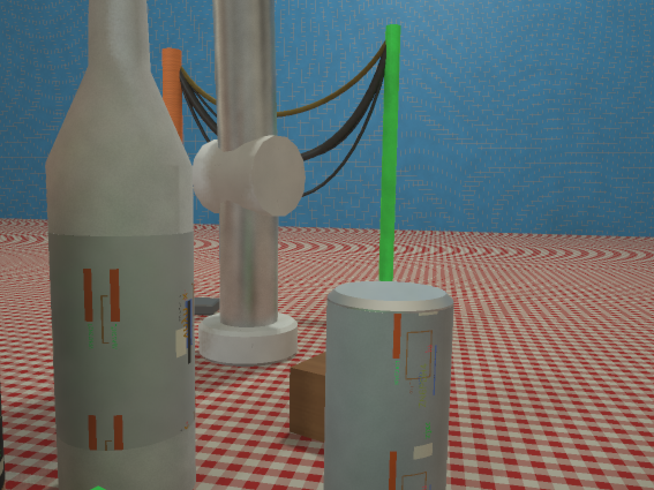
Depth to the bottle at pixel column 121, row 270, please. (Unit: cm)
26.7 cm

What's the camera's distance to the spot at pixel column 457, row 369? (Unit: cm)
54.1 cm

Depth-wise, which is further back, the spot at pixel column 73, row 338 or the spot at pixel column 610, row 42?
the spot at pixel column 610, row 42

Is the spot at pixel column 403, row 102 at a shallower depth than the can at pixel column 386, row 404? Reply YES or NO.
NO

